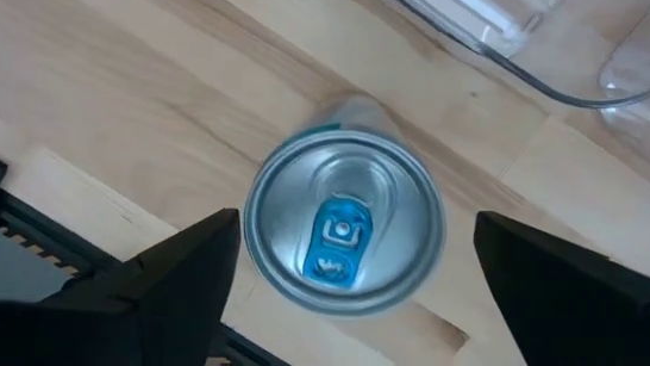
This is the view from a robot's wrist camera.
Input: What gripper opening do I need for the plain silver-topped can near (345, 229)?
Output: ~5.3 centimetres.
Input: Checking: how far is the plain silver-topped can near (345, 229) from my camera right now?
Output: ~10.0 centimetres.
